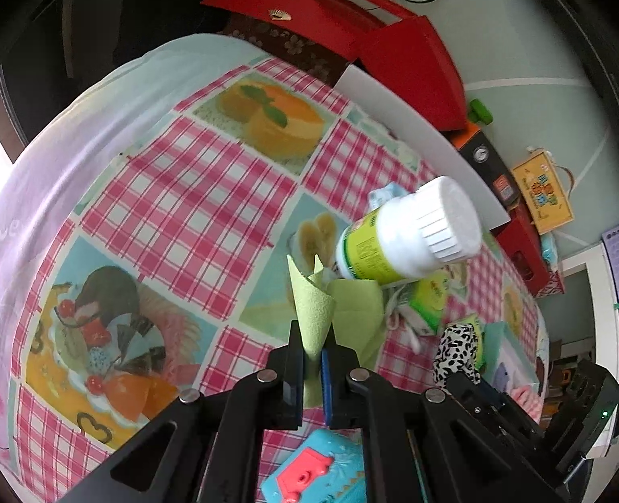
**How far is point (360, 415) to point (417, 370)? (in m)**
approximately 0.166 m

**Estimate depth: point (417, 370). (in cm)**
approximately 19.5 cm

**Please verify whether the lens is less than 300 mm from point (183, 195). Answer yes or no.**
yes

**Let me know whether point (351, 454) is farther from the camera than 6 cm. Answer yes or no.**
yes

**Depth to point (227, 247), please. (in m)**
approximately 0.157 m

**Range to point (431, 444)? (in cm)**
approximately 4.8 cm

